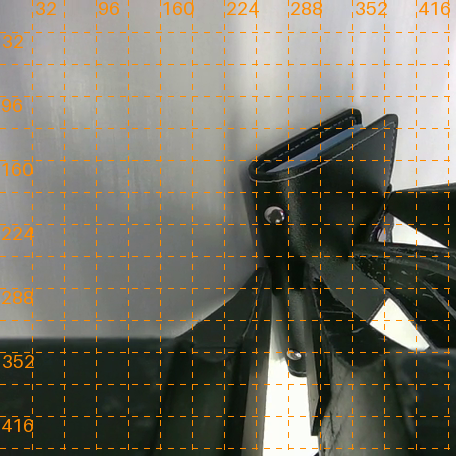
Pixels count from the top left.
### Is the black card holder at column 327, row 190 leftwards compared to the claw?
nope

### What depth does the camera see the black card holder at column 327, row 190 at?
Close to 0.140 m.

